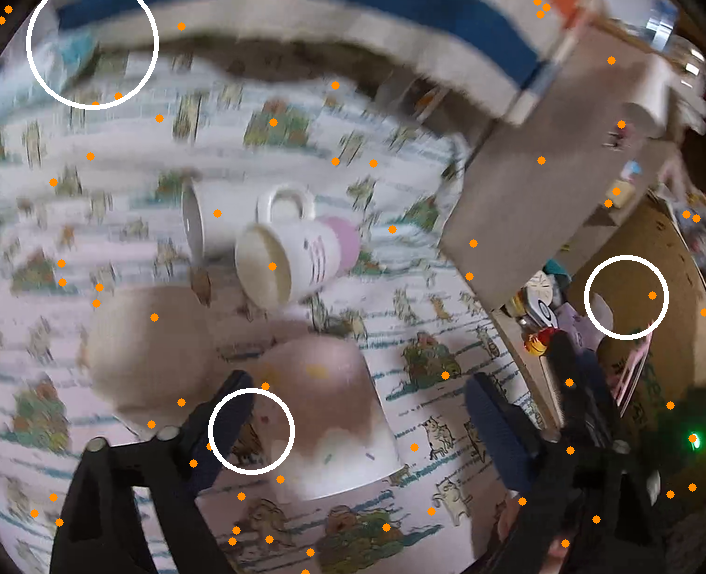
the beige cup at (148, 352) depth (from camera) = 102 millimeters
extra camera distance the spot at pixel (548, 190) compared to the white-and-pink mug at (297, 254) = 87 millimeters
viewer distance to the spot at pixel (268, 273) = 235 millimeters
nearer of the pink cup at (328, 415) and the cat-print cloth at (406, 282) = The pink cup
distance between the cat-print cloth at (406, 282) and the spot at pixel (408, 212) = 173 millimeters
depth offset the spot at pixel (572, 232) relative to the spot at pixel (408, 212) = -189 millimeters
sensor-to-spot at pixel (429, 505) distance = 190 millimeters
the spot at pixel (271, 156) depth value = 291 millimeters
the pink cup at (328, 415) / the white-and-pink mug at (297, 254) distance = 125 millimeters
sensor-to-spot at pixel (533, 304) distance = 393 millimeters
